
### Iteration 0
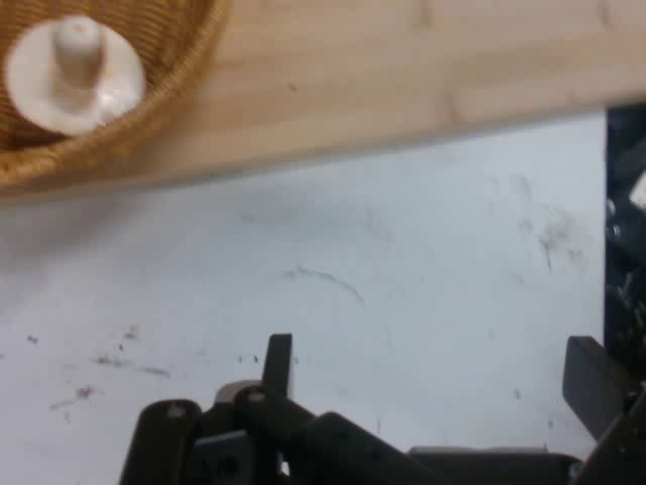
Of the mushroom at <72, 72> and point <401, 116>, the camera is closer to the mushroom at <72, 72>.
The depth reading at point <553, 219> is 15.7 inches.
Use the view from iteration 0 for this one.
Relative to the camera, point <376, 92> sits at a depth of 16.2 inches.

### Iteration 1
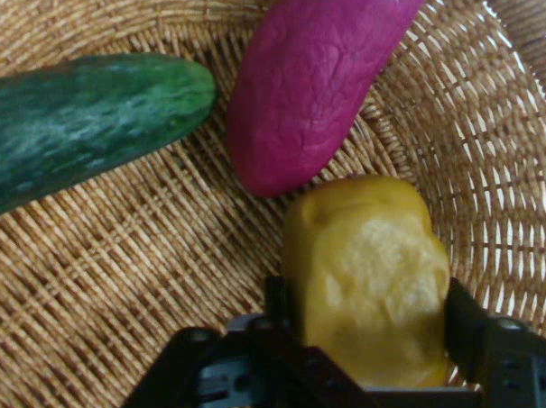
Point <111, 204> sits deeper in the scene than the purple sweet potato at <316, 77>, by 1.4 inches.
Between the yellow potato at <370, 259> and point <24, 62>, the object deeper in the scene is point <24, 62>.
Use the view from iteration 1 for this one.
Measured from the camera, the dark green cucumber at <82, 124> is 6.6 inches away.
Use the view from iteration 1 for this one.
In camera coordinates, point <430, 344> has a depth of 6.3 inches.
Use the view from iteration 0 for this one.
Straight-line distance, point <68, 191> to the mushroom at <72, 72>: 3.3 inches.
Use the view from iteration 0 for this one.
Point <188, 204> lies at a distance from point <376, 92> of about 5.7 inches.
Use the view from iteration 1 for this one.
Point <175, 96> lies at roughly 7.3 inches from the camera.
